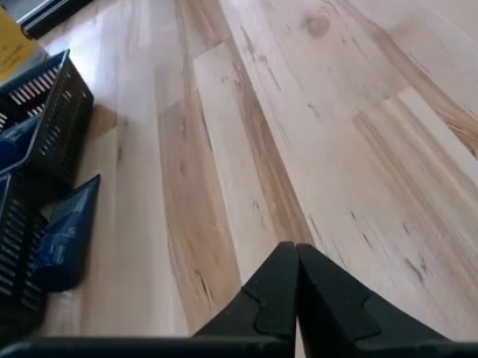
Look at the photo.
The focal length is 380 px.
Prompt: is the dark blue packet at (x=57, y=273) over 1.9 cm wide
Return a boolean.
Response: true

